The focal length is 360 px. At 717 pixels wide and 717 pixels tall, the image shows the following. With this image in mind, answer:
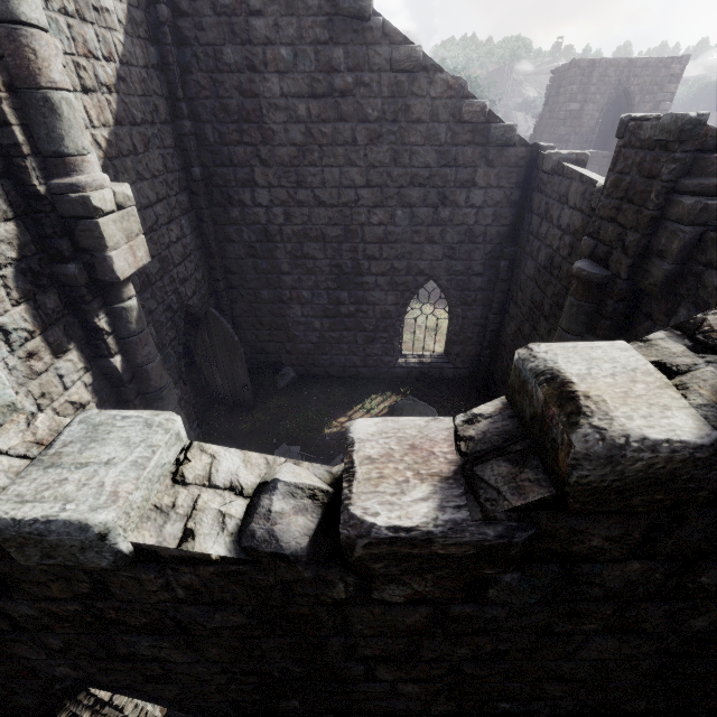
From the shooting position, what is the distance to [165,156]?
26.7ft

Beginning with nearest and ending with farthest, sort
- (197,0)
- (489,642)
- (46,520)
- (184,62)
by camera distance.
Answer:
1. (46,520)
2. (489,642)
3. (197,0)
4. (184,62)

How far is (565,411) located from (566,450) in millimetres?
180

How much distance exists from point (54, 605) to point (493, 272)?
434 inches

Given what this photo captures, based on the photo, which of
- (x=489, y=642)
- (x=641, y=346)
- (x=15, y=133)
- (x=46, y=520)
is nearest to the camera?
(x=46, y=520)

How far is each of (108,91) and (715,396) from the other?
9113mm

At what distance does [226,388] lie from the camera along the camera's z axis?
11.1 meters

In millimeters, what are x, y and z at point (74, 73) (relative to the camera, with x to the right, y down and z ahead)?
(-4462, -4480, 5633)

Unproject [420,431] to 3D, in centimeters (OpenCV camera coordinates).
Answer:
(40, 47, 228)

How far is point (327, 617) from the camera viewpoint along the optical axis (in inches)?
92.9

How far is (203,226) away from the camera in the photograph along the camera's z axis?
9742mm

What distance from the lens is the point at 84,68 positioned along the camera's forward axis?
5.83 m

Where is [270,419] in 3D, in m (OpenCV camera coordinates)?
(-2.68, 1.86, 10.93)

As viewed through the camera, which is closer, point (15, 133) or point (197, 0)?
point (15, 133)

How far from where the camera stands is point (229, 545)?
2020 mm

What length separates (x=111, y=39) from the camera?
6418 mm

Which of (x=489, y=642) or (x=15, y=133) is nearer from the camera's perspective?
(x=489, y=642)

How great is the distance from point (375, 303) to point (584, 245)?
5964mm

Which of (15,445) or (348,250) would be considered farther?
(348,250)

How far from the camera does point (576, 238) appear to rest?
7.14m

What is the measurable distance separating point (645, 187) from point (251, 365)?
36.8 ft

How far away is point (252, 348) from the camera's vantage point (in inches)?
482

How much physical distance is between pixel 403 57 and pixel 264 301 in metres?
7.10
